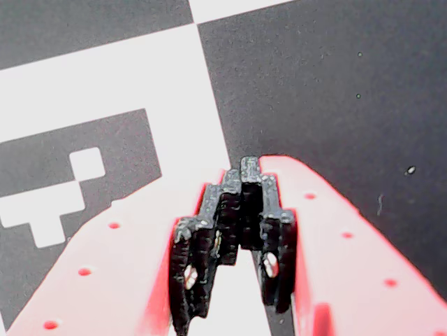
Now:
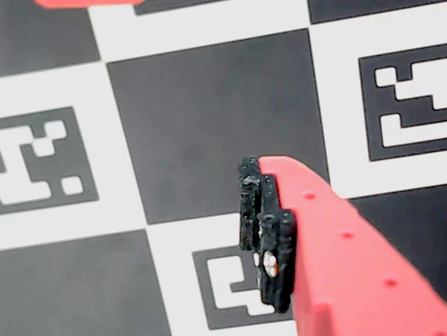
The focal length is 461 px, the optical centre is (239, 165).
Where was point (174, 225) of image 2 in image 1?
out of view
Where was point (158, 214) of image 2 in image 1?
out of view
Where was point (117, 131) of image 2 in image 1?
out of view
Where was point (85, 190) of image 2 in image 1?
out of view
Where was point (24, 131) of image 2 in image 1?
out of view
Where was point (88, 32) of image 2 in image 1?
out of view
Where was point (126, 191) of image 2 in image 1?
out of view
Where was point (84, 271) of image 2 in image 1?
out of view
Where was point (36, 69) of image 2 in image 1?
out of view
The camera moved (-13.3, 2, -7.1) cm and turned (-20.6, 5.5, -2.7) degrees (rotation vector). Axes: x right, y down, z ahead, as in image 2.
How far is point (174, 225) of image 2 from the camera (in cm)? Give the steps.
In image 1: out of view, so can't triangulate
Depth ≈ 27.8 cm
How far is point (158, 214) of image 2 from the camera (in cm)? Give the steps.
In image 1: out of view, so can't triangulate
Depth ≈ 27.5 cm
